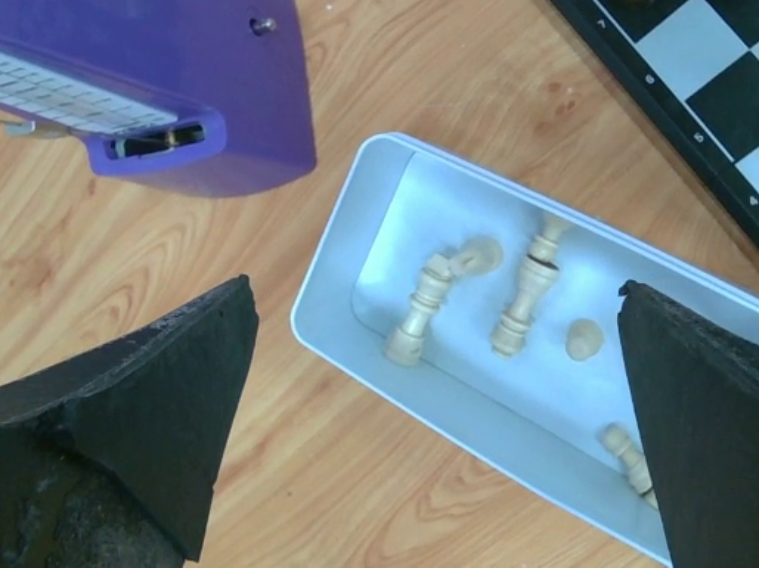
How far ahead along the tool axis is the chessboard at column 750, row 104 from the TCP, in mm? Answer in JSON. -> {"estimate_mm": 116}
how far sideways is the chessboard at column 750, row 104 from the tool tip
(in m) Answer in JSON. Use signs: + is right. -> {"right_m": 0.124}
